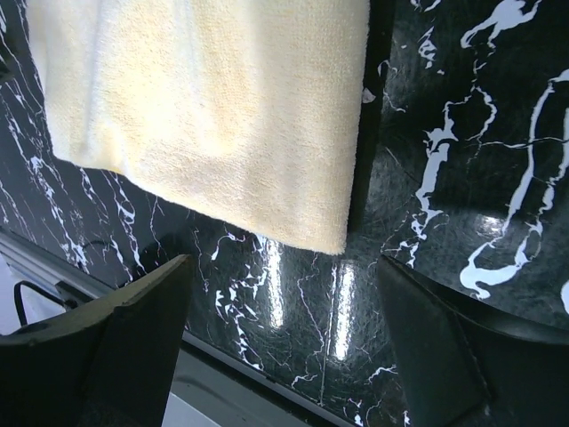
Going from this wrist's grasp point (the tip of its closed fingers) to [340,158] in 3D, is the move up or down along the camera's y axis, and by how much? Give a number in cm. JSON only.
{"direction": "up", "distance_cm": 4.5}

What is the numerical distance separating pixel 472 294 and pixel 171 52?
0.196 metres

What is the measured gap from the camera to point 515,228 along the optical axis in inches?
5.81

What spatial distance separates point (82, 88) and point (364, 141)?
188mm

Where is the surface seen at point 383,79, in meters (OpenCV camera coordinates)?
(0.041, -0.059, 0.148)

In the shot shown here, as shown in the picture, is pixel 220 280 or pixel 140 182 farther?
pixel 220 280

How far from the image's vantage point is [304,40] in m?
0.136

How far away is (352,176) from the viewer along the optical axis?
16.2cm

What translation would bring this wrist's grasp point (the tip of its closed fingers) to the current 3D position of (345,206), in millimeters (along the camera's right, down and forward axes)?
(29, -24, 19)

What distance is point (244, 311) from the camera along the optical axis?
29.1 centimetres

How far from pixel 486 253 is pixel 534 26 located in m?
0.093

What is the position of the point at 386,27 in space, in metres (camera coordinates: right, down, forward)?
(0.039, -0.076, 0.138)

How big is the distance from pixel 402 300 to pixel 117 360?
0.086 metres

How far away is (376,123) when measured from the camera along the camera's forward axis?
0.158 meters

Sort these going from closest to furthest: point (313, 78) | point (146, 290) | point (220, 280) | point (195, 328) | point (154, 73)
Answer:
point (146, 290), point (313, 78), point (154, 73), point (220, 280), point (195, 328)

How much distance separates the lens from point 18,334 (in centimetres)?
6.9

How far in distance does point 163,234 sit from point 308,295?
14.2 cm

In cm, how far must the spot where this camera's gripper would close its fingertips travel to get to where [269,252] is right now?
9.0

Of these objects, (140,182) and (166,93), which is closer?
(166,93)

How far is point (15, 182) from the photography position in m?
0.429

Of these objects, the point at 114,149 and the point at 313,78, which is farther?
the point at 114,149

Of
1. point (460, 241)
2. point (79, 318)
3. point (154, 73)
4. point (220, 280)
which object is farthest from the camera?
point (220, 280)

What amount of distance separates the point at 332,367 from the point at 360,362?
1.16 inches

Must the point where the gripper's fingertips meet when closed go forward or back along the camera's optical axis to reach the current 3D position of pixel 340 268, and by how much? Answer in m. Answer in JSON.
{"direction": "forward", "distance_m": 0.062}

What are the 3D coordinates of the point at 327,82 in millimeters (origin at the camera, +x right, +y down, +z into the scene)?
(16, -55, 141)

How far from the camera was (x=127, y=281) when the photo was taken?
1.283 ft

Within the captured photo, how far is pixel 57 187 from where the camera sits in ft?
1.214
